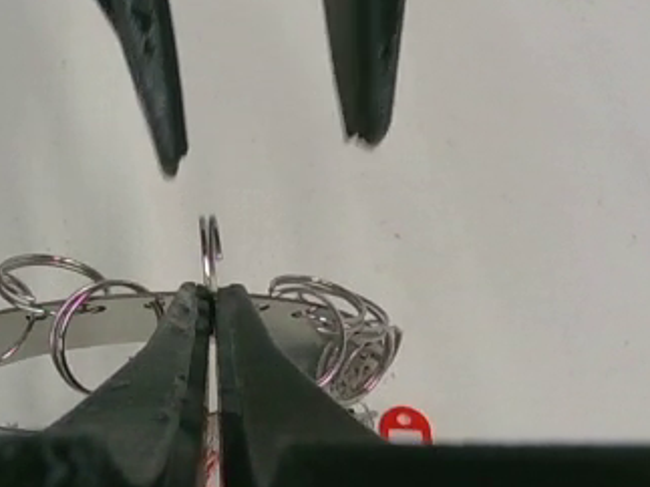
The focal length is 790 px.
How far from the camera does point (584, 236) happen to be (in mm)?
464

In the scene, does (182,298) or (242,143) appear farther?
(242,143)

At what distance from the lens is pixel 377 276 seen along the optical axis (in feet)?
1.29

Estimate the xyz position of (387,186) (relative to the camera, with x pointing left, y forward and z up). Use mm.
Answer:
(-32, 425, 31)

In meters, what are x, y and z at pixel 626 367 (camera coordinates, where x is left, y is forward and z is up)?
(-0.152, 0.424, -0.063)

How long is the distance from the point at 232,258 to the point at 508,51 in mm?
265

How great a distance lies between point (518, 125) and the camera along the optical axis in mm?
492

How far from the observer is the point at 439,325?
39.3cm

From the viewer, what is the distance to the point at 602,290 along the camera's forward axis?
1.463ft

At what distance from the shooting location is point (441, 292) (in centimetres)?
40.3

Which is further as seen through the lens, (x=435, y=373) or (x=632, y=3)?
(x=632, y=3)

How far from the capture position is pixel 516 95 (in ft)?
1.66

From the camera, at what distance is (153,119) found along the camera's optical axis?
0.395ft

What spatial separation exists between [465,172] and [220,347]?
1.179 feet

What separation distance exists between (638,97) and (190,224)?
13.51 inches

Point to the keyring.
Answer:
[101, 347]

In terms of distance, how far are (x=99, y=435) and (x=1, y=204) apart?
0.29 metres

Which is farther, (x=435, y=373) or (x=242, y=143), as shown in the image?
(x=242, y=143)
